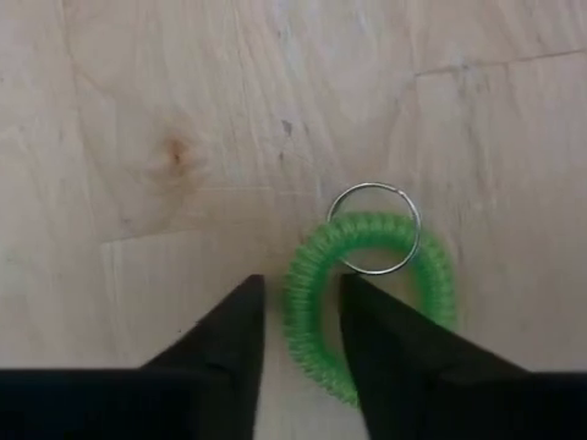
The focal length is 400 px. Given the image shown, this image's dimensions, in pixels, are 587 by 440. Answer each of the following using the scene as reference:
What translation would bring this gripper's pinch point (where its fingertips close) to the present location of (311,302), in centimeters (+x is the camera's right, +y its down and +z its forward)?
(0.3, 0.2, -1.1)

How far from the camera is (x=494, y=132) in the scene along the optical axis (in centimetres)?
10.1

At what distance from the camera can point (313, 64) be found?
9.9 centimetres

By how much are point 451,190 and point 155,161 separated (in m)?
0.075

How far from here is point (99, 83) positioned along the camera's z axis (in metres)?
0.098

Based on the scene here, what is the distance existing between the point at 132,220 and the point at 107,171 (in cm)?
1.4

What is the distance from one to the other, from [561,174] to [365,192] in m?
0.049

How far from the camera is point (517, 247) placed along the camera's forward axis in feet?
0.336

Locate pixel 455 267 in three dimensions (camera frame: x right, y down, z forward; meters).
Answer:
(0.040, 0.012, 0.102)

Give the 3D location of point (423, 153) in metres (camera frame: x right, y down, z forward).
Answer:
(0.032, -0.017, 0.101)

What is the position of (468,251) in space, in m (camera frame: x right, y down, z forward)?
(0.044, 0.008, 0.102)

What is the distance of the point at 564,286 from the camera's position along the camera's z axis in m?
0.103

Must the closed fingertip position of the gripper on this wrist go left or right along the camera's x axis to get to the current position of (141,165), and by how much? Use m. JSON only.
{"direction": "left", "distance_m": 0.041}

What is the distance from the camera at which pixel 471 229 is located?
0.334 feet

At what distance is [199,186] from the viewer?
0.326 ft

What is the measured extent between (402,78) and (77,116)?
84 mm

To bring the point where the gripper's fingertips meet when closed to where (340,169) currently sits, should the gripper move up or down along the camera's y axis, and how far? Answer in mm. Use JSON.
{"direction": "up", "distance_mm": 32}

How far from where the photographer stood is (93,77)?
0.320 feet

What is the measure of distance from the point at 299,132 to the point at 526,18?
0.204ft

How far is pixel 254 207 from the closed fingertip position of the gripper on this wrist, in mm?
27

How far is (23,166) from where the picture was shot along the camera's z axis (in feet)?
0.320

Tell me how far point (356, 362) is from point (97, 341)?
0.220 feet
